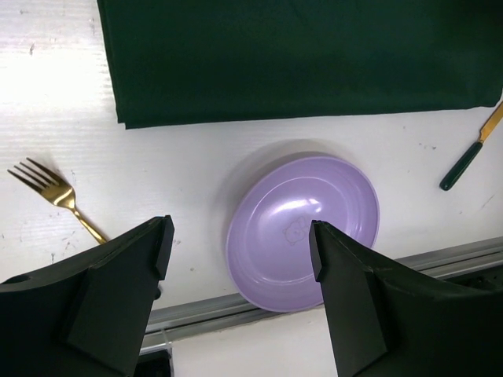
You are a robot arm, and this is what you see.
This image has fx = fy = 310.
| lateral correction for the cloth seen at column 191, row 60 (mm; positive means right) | -48 |
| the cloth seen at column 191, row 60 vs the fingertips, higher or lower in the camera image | higher |
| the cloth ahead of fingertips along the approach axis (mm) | 178 |
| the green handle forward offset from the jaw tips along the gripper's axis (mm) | 217 |
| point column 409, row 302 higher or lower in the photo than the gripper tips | lower |
